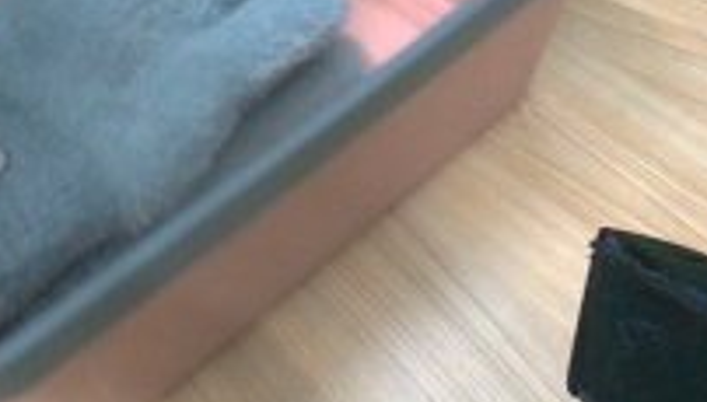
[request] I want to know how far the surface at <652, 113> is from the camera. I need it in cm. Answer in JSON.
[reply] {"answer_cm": 30.8}
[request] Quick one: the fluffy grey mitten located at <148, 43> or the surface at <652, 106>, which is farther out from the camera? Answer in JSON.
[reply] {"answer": "surface at <652, 106>"}
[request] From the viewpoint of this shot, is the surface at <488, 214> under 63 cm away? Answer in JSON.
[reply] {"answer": true}
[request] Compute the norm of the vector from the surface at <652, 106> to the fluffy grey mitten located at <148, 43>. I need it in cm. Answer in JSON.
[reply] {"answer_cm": 18.9}
